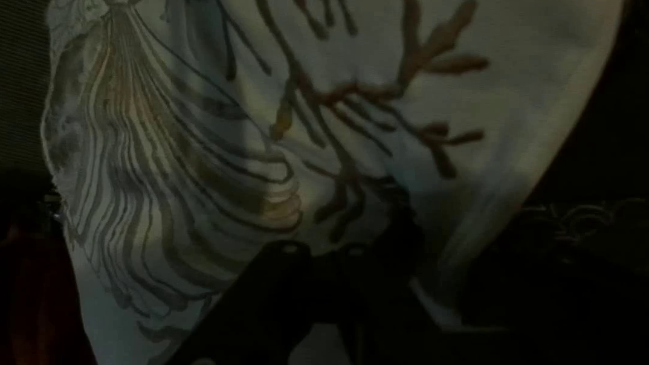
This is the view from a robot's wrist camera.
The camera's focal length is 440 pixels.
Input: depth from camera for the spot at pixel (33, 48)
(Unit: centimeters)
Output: 57.9 cm.
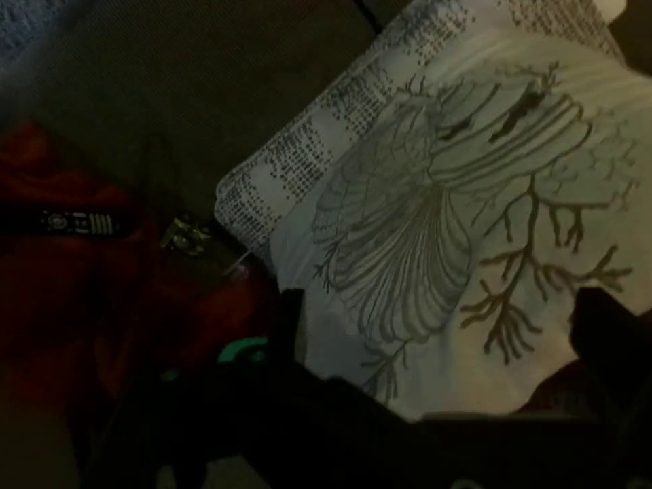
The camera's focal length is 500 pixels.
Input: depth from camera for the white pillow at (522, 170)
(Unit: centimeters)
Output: 38.5 cm.
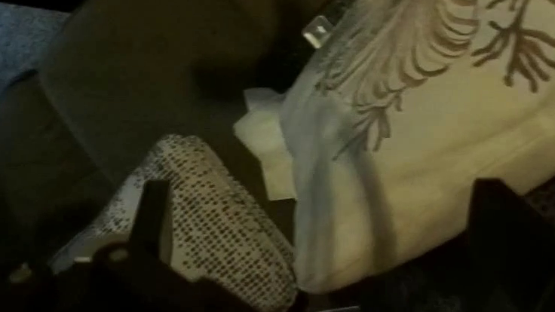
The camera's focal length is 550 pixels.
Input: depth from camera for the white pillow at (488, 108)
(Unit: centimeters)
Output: 32.6 cm.
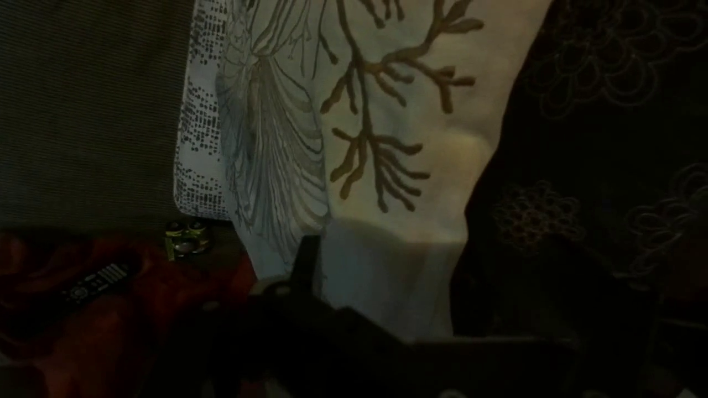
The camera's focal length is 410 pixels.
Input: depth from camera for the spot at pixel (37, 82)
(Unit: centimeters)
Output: 59.0 cm.
